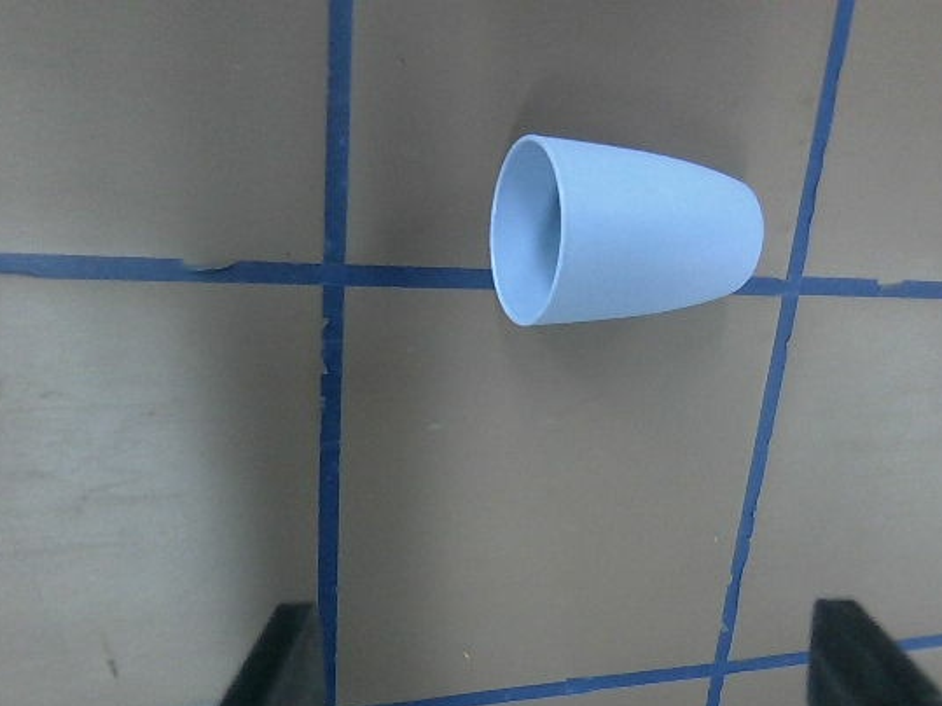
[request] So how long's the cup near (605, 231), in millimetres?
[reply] 121 millimetres
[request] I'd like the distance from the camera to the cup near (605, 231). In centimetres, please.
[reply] 32.3 centimetres
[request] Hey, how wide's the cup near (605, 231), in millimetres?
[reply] 69 millimetres
